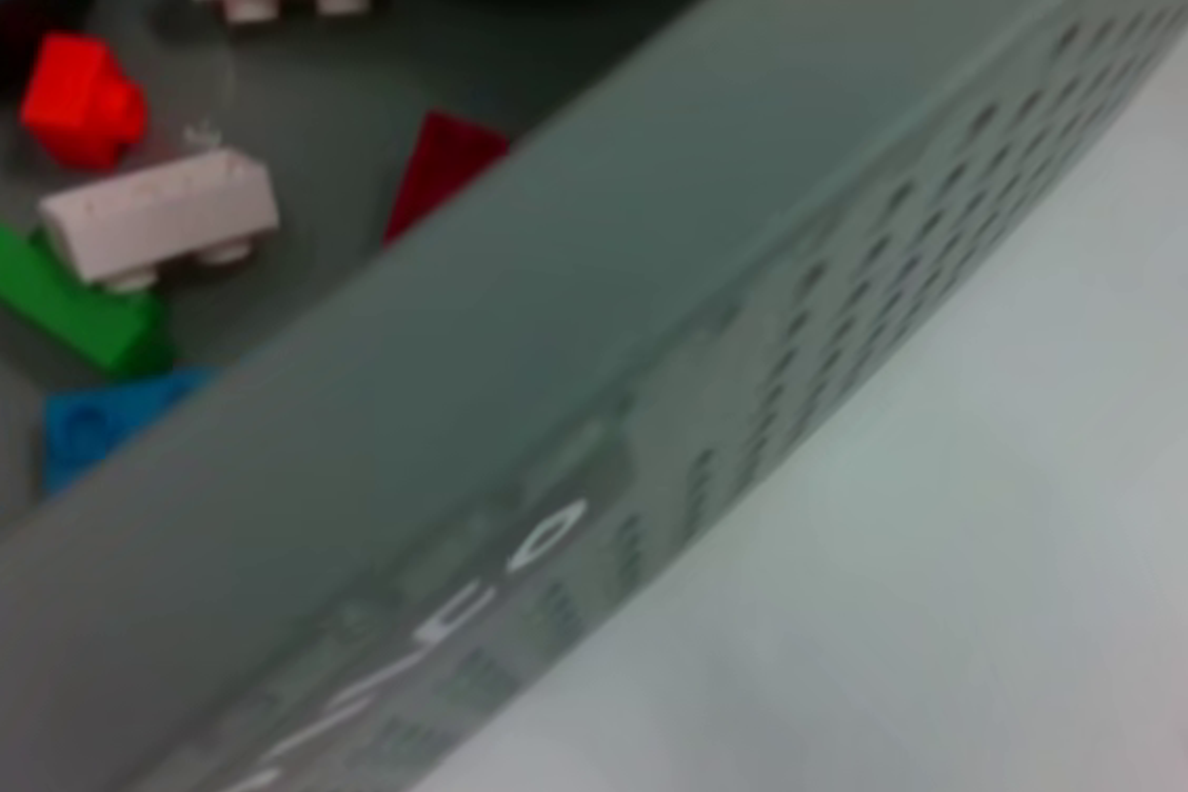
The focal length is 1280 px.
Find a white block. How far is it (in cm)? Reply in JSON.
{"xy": [203, 205], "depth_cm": 20.3}
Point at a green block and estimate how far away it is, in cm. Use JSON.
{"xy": [119, 331], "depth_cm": 20.1}
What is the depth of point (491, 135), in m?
0.21
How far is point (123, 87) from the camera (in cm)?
21.5
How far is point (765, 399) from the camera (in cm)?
12.9
